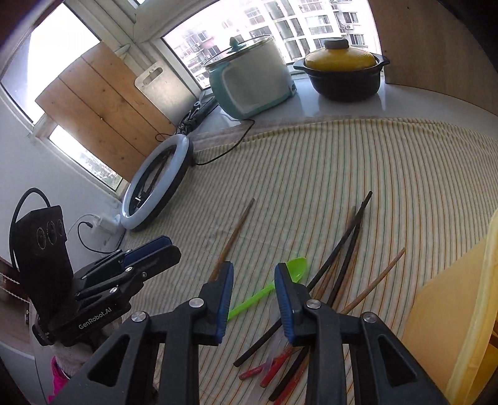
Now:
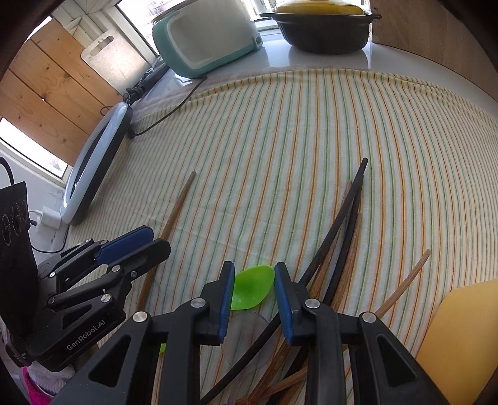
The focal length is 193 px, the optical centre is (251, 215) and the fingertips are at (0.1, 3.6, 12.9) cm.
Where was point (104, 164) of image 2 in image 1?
[174, 185]
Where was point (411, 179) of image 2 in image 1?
[400, 202]
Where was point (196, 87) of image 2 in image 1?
[247, 130]
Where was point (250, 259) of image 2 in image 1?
[292, 255]
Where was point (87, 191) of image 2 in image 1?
[158, 205]
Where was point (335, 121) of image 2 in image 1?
[349, 165]
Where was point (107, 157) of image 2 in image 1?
[176, 180]
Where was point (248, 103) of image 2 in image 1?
[290, 148]
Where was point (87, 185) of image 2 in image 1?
[158, 200]
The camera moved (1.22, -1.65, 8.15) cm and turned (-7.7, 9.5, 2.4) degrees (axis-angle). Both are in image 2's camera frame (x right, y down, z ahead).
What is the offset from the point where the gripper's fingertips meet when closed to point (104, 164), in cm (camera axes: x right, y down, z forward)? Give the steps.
Same point in image 1: (174, 185)
Lens distortion: too large to triangulate
Depth by eye ≈ 20.2 cm
Right of the camera ≈ -20.3 cm
Down from the camera ≈ -7.1 cm
From the fingertips = (right, down, depth) - fingertips = (-20.3, -7.1, 20.2) - (0.1, 3.6, 12.9) = (-20.4, -10.7, 7.3) cm
Between the fingers? no
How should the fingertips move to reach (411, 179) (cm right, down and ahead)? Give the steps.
Same point in image 1: (400, 202)
Lens distortion: large, but it mostly cancels out here
With the camera's turn undone = (400, 202) rotated by (7.7, -9.5, -2.4) degrees = (355, 173)
Disparity in x = 355 - 411 = -56 px
Pixels from centre = 355 - 251 = 104 px
Depth = (focal length × move right - pixels from centre × move ahead) / disparity = (193 × 1.22 - 104 × 8.15) / (-56) = (235.46 - 847.6) / (-56) = -612.14 / (-56) = 10.9 cm
Right of the camera ≈ 12.5 cm
Down from the camera ≈ -2.8 cm
From the fingertips = (right, down, depth) - fingertips = (12.5, -2.8, 10.9) - (0.1, 3.6, 12.9) = (12.4, -6.4, -2.0) cm
Between the fingers? no
